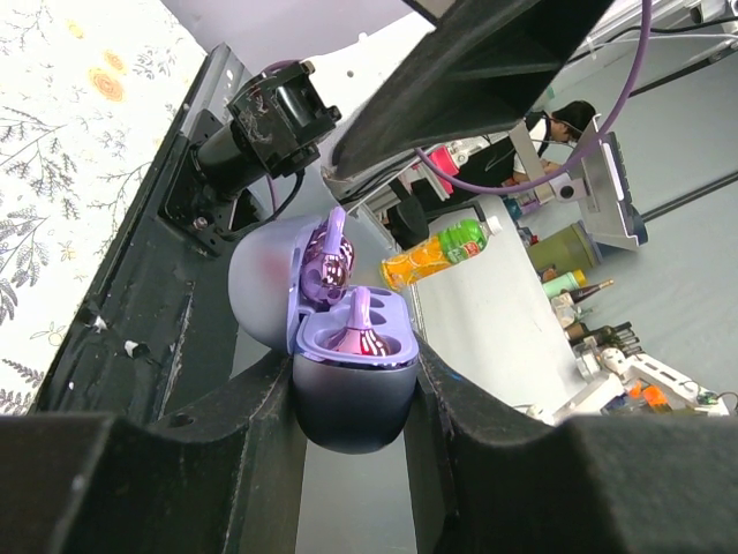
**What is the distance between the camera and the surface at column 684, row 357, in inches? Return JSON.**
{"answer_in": 83.9}

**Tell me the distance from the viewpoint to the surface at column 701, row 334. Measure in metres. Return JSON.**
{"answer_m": 2.145}

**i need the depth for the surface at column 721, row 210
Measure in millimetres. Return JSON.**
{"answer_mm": 2397}

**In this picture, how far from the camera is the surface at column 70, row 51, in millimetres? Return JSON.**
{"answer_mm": 385}

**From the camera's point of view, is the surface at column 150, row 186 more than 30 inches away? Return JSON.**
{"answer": false}

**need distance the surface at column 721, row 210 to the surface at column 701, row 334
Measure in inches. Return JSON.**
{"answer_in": 29.2}

